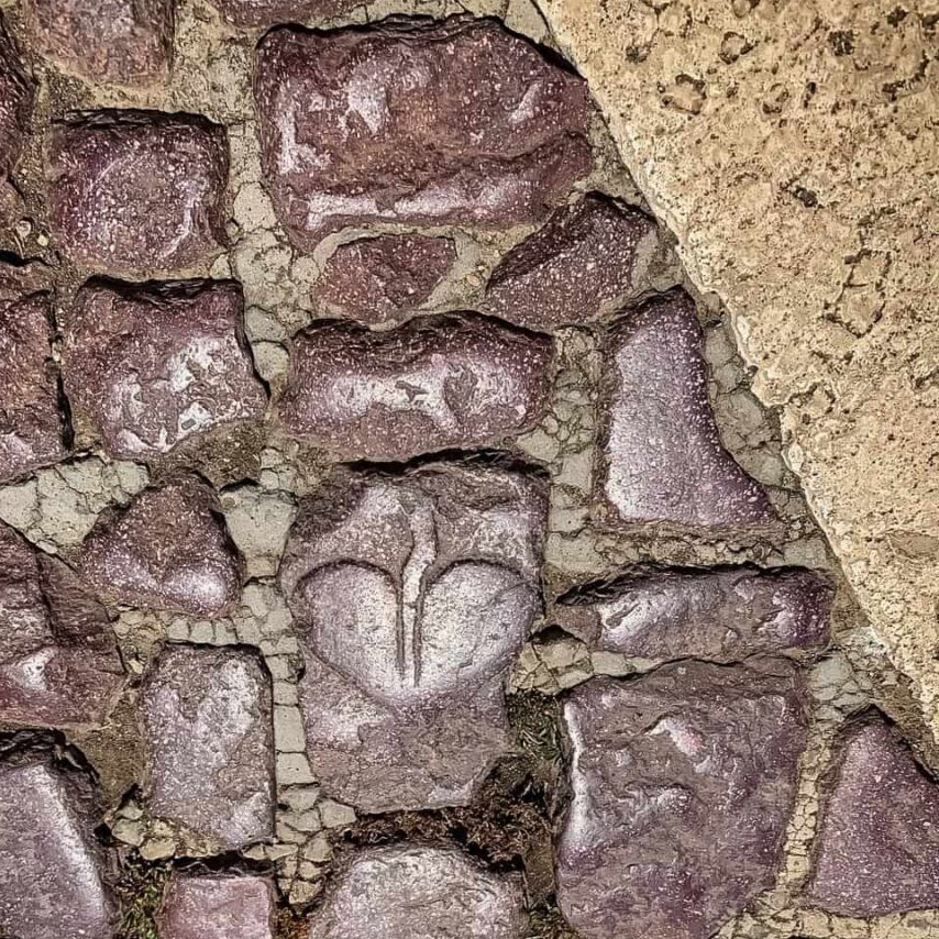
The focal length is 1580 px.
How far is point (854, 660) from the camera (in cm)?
91.2
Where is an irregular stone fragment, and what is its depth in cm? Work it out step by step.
Position in the image: (411, 626)
Edges: (383, 810), (438, 465)
Size in the image = sqrt((438 - 383)^2 + (810 - 465)^2) = 349 px
Real size: about 19.7 cm
Distance = focal length * real size / size in the image = 1580 * 19.7 / 349 = 89.2 cm
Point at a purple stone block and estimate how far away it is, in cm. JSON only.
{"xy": [680, 798], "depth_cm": 91.3}
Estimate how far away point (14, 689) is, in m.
0.906
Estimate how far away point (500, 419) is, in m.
0.865
